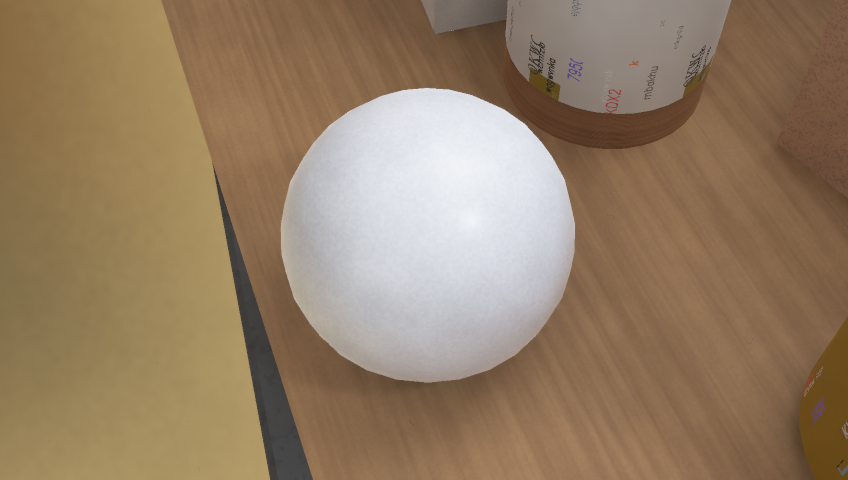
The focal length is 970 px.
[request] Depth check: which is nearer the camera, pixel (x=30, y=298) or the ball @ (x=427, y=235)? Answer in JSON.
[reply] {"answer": "ball @ (x=427, y=235)"}
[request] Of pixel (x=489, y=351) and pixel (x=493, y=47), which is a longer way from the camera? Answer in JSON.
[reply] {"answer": "pixel (x=493, y=47)"}
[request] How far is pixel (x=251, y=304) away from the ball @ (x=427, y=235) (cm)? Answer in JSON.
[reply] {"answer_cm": 8.0}
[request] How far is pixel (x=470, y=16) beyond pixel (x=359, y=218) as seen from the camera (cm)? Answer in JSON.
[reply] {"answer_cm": 11.3}
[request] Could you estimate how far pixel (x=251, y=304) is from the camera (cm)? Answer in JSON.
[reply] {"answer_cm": 25.3}
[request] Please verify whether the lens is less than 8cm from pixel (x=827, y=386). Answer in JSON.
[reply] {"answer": false}
